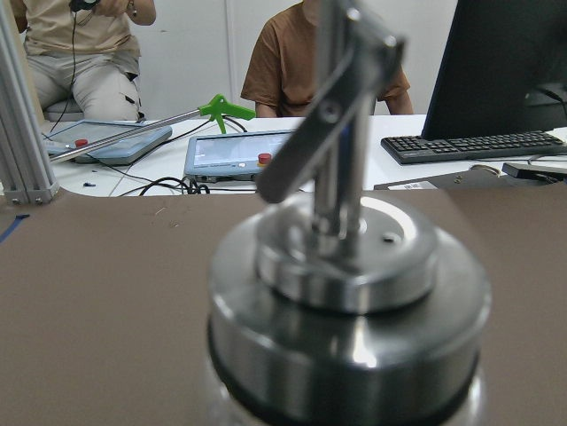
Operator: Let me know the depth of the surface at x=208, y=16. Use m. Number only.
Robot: 2.242
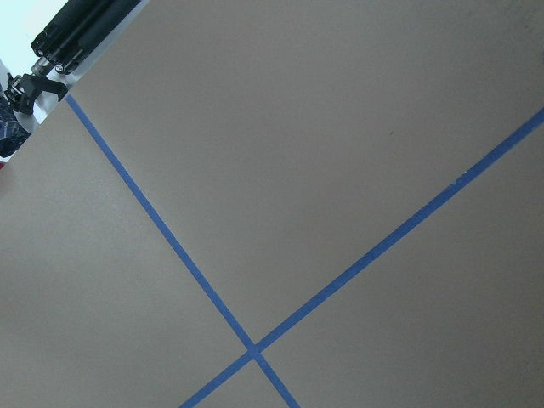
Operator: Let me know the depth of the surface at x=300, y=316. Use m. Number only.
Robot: 0.412
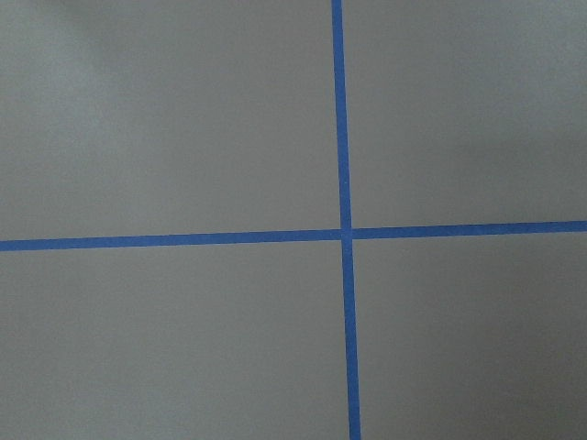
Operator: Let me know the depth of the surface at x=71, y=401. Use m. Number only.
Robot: 0.394
